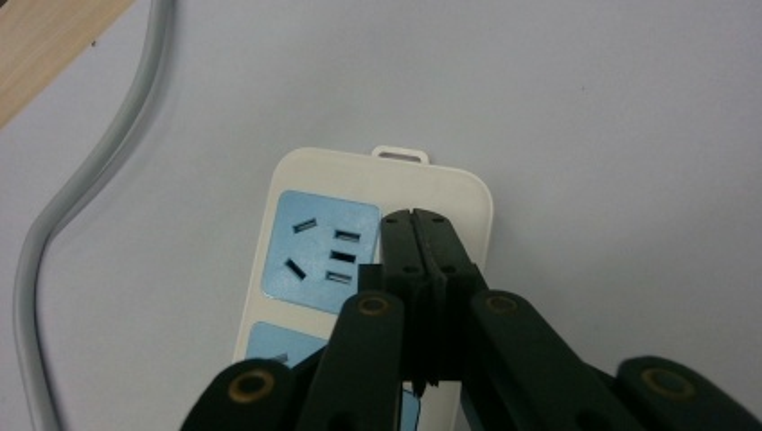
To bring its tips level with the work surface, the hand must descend 30 mm.
